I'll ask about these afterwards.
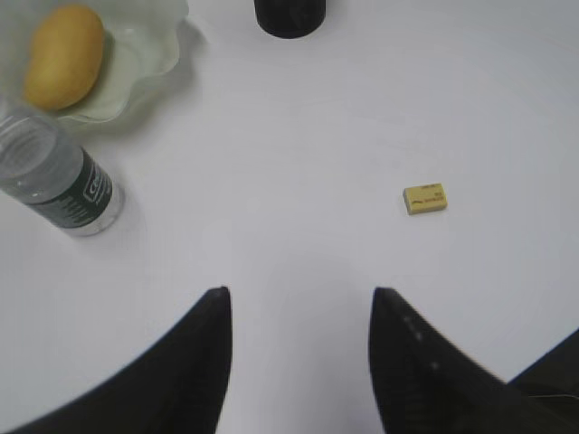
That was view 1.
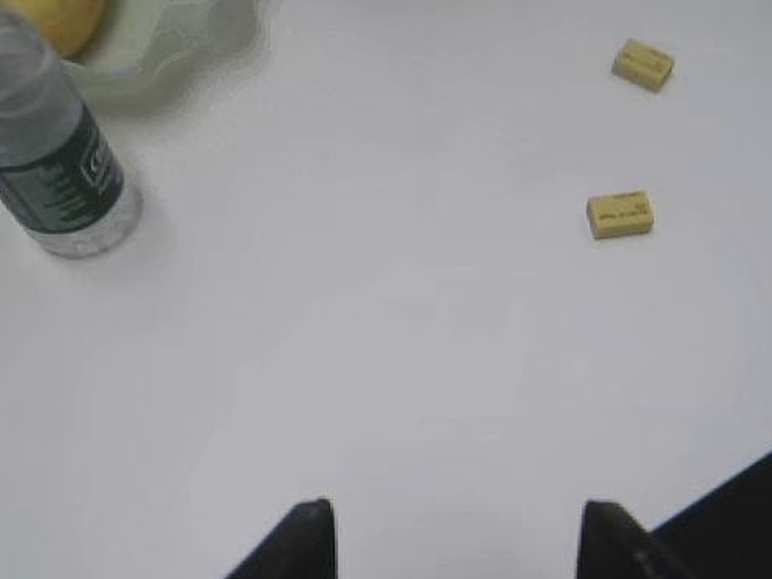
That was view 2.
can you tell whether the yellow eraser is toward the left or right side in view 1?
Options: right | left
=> right
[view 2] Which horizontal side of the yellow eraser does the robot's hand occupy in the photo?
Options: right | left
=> left
